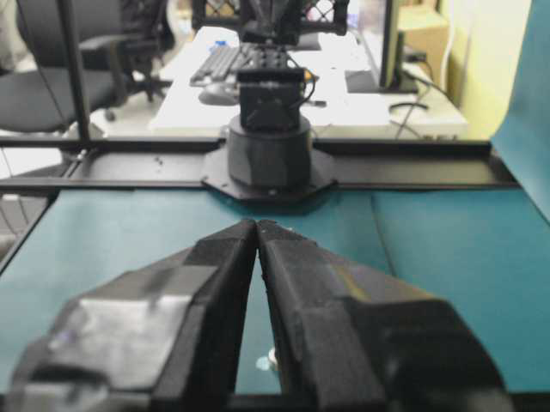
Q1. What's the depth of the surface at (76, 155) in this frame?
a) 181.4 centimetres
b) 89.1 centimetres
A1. b

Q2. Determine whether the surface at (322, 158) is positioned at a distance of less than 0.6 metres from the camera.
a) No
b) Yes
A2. a

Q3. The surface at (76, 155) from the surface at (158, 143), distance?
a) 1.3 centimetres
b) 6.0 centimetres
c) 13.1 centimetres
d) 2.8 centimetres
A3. c

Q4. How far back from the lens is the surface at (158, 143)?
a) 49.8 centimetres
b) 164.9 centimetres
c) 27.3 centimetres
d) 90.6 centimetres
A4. d

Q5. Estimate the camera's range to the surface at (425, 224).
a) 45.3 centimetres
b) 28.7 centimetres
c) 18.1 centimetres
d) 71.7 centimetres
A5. d

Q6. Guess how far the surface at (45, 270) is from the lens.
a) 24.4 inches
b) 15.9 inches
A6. a

